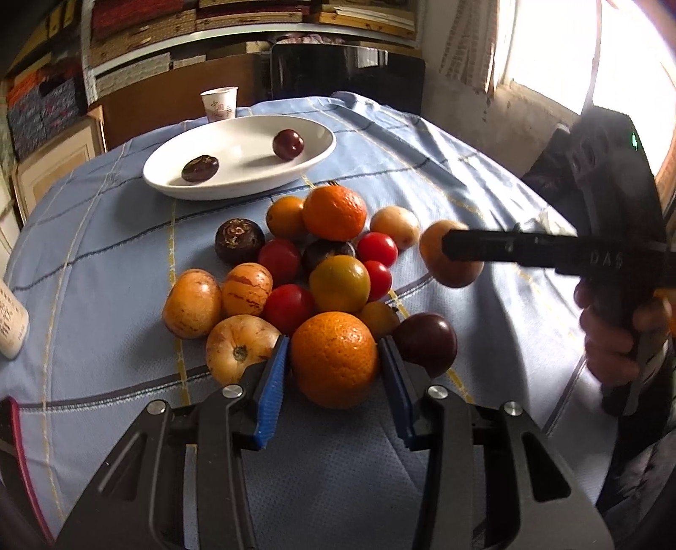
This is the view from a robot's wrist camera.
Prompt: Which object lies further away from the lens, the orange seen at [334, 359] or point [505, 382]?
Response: It's point [505, 382].

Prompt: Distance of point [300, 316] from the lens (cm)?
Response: 15.0 cm from the camera.

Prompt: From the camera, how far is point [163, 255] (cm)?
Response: Depth: 19.9 cm.

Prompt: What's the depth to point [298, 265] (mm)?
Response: Roughly 179 mm.

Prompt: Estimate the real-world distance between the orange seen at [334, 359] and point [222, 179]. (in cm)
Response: Approximately 26.1 cm.

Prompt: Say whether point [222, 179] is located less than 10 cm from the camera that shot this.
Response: No

